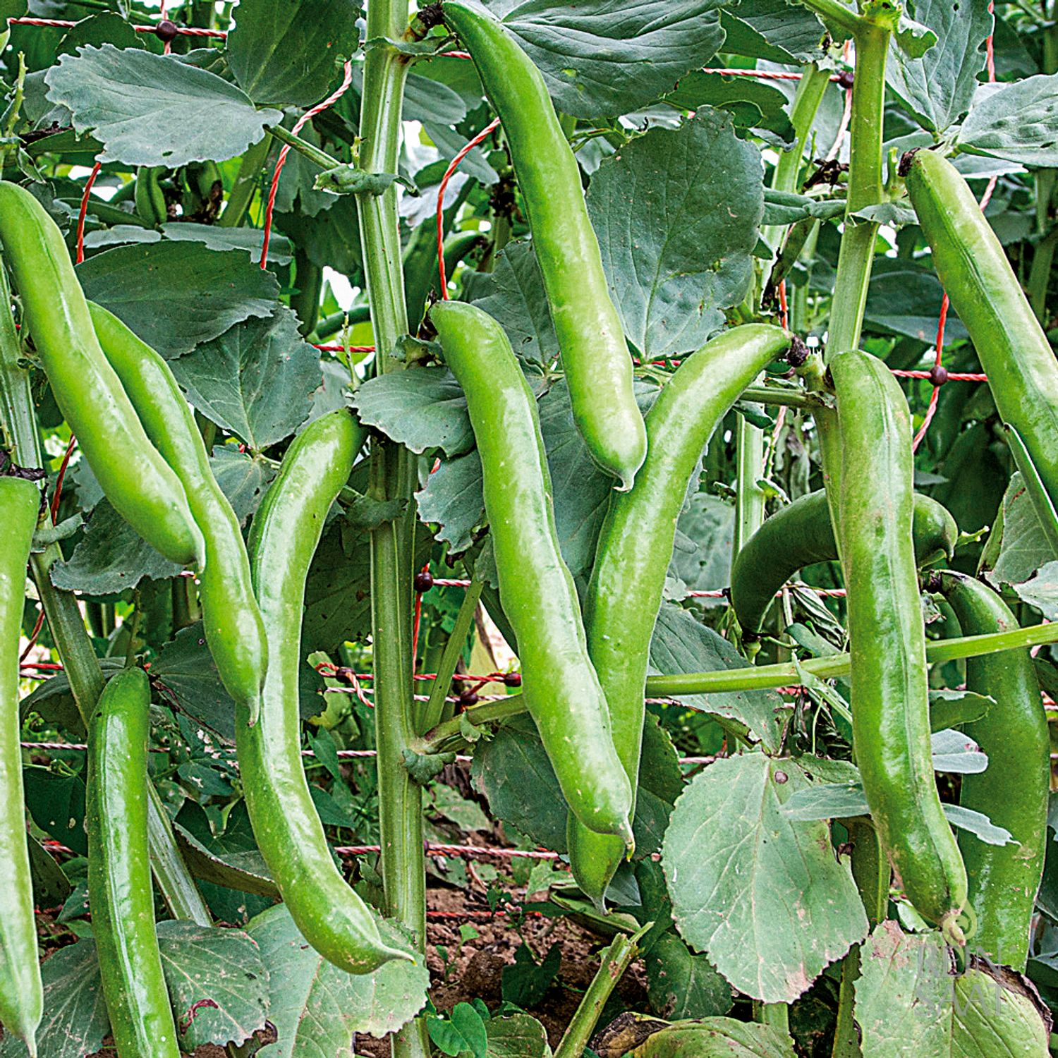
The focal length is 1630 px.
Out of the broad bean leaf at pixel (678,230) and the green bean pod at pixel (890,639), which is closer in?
The green bean pod
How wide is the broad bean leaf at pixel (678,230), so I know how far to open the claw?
53 mm
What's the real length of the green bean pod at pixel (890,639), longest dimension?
164 mm
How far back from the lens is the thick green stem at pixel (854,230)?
521 mm
